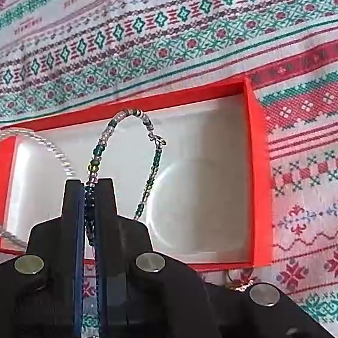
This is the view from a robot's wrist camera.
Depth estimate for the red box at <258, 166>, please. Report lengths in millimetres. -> Around 180 millimetres.
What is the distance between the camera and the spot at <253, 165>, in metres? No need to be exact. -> Around 0.17 metres.
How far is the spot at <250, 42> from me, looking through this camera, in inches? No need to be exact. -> Around 9 inches.
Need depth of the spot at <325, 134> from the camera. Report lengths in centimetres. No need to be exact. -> Around 21 centimetres.
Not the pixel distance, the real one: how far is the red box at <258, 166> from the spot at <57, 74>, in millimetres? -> Around 201 millimetres.
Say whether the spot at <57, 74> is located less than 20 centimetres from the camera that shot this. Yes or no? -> No.
